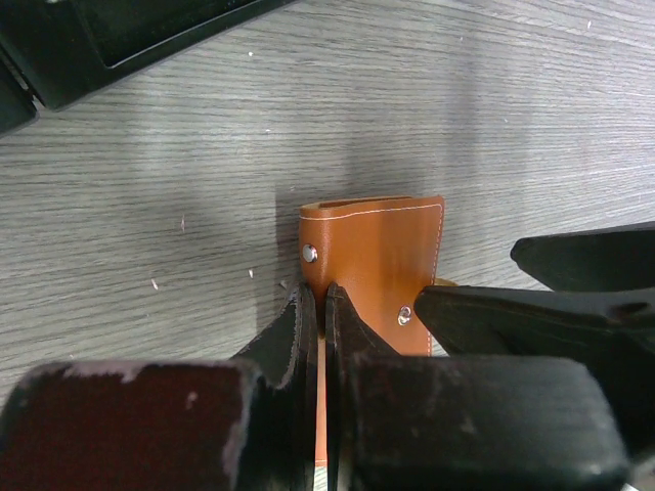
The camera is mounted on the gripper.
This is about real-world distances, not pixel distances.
Operator: Any idea how far the spot at column 394, row 285 is from the spot at column 281, row 136?
Robot: ~3.0 inches
Operator: Say the depth of the spot at column 79, row 300.
Robot: ~4.9 inches
Operator: The spot at column 126, row 152: less than 10 inches from camera? True or false?
Robot: true
Operator: Compare the depth of the spot at column 17, row 217 and the spot at column 394, row 285. Which is farther?
Robot: the spot at column 394, row 285
Operator: How long would a straight line from the spot at column 17, row 217 to the spot at column 126, row 152 be?
Robot: ~1.4 inches
Operator: does the spot at column 192, row 191 sit further than 10 inches away from the lens
True or false?
Robot: false
